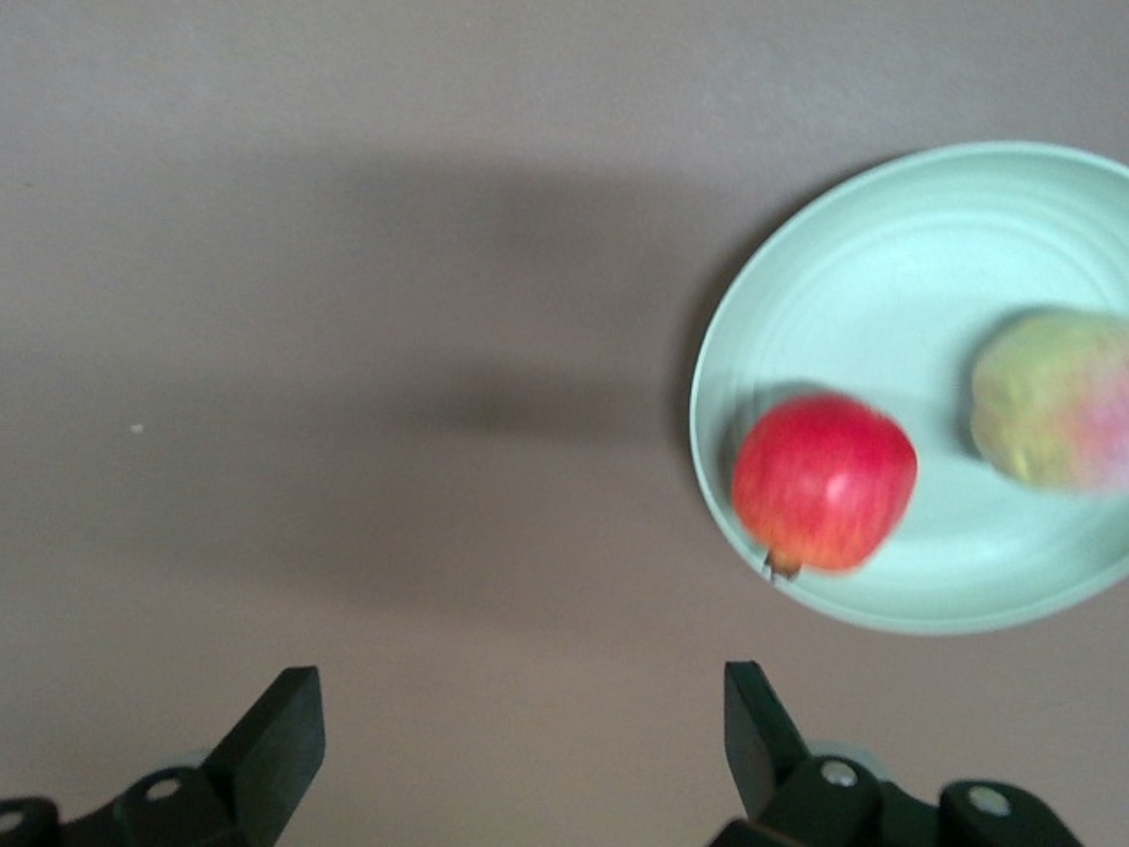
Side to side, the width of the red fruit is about 7.6 cm.
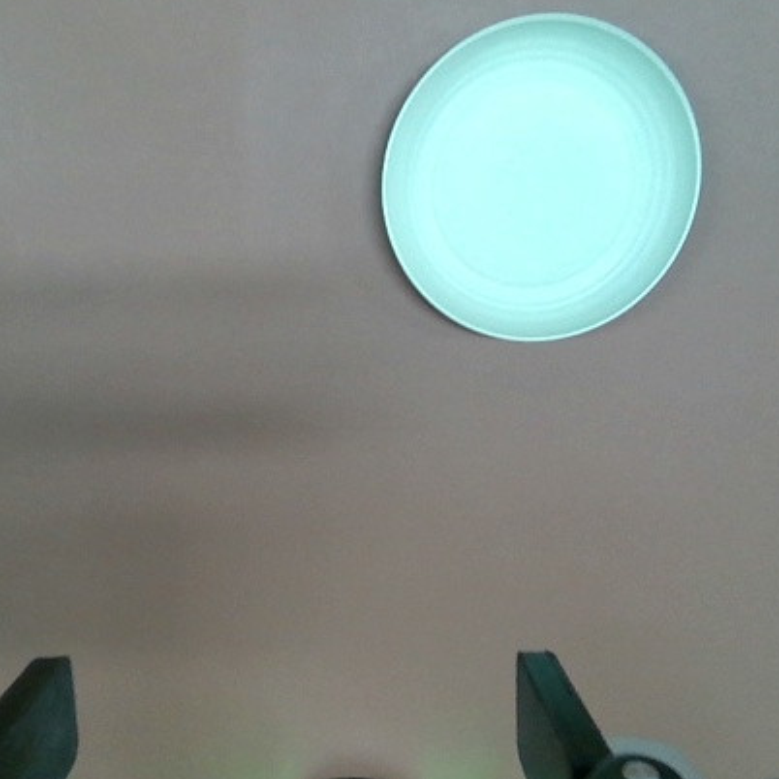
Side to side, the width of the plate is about 22.6 cm.
